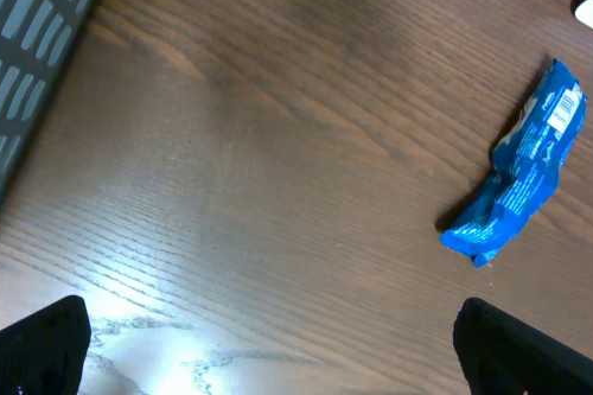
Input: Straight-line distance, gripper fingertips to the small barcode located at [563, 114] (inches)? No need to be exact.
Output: 13
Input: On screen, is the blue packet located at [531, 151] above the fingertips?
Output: yes
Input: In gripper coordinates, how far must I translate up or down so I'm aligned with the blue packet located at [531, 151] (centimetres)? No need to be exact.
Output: down: 4
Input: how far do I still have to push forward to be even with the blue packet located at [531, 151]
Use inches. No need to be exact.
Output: 8
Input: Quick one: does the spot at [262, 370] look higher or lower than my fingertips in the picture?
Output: lower
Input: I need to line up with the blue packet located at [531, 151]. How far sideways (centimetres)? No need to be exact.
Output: right: 21
